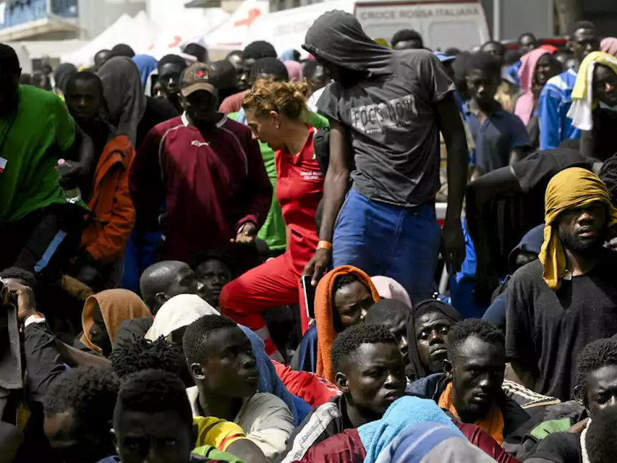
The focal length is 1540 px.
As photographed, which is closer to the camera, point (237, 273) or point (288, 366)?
point (288, 366)

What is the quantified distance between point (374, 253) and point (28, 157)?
1.91 metres

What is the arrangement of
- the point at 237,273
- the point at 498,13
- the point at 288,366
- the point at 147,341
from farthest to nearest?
the point at 498,13 > the point at 237,273 > the point at 288,366 > the point at 147,341

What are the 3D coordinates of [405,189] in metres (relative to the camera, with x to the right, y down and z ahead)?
(0.46, -0.20, 7.33)

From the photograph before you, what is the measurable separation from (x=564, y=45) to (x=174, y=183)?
36.9 feet

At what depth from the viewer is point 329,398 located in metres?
6.40

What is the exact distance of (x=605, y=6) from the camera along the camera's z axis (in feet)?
97.4

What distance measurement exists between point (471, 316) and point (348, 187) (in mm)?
1478

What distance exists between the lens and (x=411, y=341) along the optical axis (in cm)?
672

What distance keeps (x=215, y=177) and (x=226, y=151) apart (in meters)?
0.17

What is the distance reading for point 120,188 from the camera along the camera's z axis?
8.91 meters

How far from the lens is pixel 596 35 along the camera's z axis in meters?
16.0

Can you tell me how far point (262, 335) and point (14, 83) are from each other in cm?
183

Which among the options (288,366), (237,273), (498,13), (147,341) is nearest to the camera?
(147,341)

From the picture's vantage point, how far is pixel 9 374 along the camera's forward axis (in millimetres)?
5689

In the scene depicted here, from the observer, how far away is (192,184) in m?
8.94

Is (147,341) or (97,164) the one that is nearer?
(147,341)

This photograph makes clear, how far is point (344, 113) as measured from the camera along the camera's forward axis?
24.2 feet

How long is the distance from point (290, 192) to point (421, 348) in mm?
1848

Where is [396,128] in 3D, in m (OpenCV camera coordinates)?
(0.41, -0.49, 7.29)

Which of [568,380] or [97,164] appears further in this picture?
[97,164]

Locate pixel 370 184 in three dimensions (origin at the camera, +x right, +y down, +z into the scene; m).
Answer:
(0.30, -0.22, 7.35)

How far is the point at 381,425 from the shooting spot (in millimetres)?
4790
